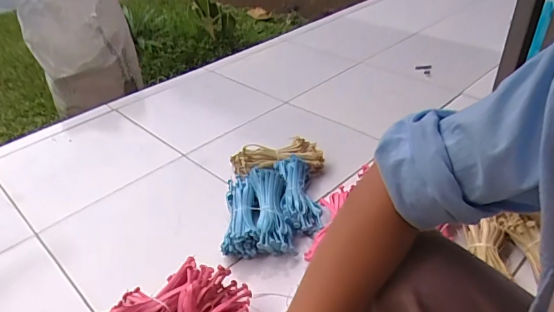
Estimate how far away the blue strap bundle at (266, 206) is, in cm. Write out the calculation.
Endpoints: (292, 155), (292, 253)
Physical span ≈ 21.2 cm
Span in the image = 253 - 155 = 98 px
Focal length ≈ 430 px
Distance = focal length · physical span / span in the image = 430 · 21.2 / 98 = 93.0 cm
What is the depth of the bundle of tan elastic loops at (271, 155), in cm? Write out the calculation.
Endpoints: (230, 157), (323, 154)
Physical span ≈ 23.1 cm
Span in the image = √((323 - 230)² + (157 - 154)²) = 93 px
Distance = focal length · physical span / span in the image = 430 · 23.1 / 93 = 106.8 cm
